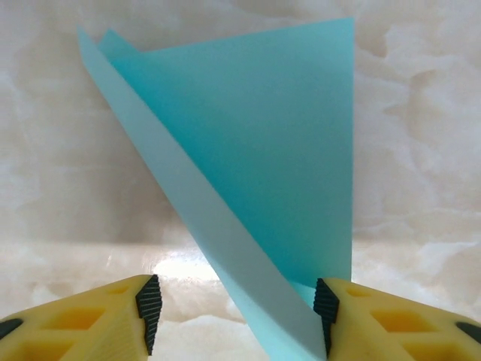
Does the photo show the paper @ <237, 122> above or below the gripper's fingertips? Above.
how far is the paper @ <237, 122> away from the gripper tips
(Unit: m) 0.054 m.
